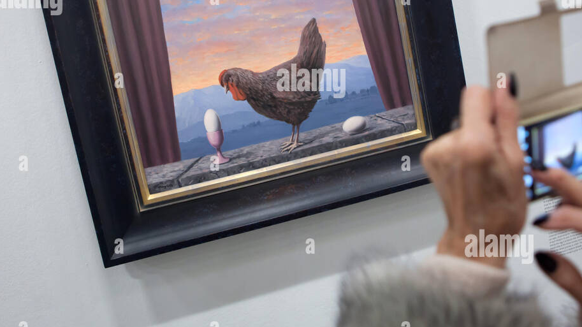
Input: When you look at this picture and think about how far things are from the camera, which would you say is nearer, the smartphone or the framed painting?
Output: the smartphone
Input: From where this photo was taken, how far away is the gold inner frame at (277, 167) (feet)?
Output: 4.1 feet
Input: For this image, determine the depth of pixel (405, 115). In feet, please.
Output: 4.3 feet
